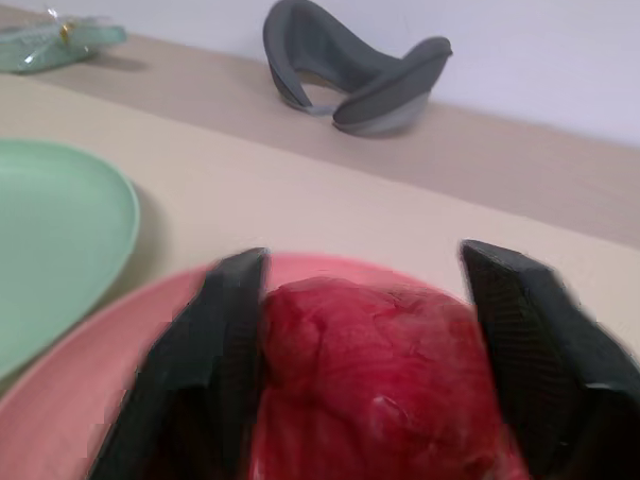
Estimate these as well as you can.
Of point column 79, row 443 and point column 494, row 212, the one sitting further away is point column 494, row 212.
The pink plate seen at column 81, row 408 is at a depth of six inches.
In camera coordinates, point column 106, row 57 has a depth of nineteen inches.
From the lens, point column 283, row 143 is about fourteen inches away.
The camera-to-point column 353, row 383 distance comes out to three inches.
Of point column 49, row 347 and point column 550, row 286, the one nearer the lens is point column 550, row 286.
